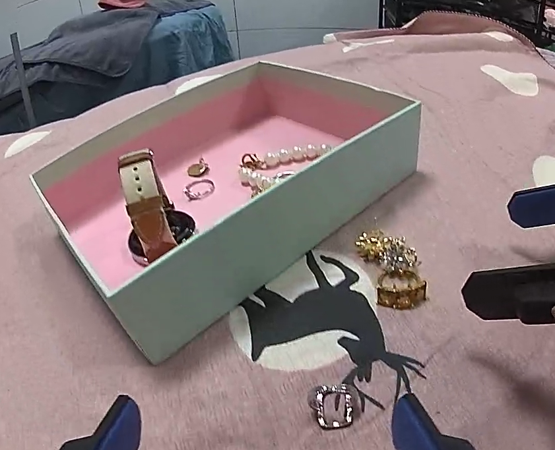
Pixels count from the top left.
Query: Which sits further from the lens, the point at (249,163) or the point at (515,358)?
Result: point at (249,163)
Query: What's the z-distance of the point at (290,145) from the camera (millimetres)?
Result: 295
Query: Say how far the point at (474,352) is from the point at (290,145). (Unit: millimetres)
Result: 198
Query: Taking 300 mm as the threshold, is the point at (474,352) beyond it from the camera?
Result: no
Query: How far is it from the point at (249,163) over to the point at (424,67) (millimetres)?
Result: 242
